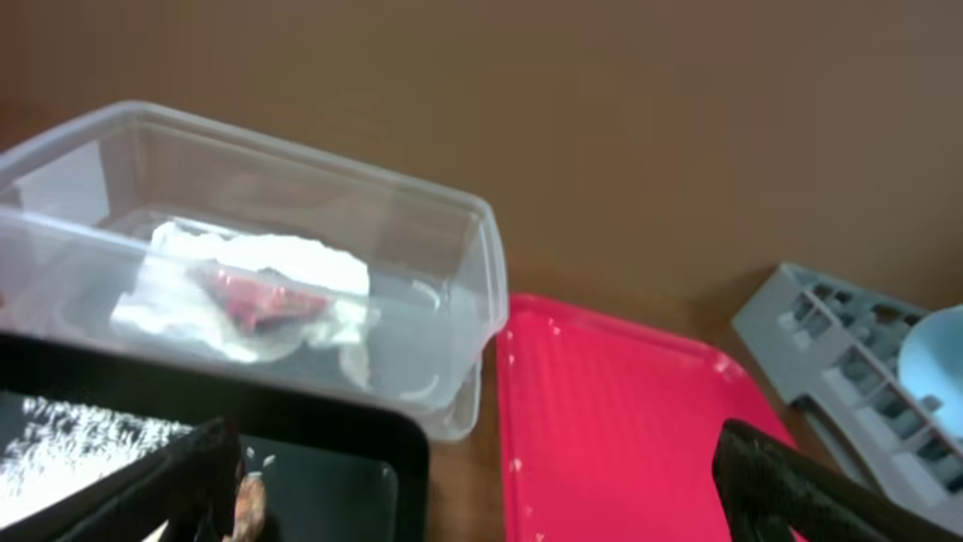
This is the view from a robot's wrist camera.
Q: How far must the jaws travel forward to reach the level of the red tray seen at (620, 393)?
A: Still 29.1 cm.
Q: The red tray, left or right of the fingertips, and how much?
A: 13.0 cm right, roughly.
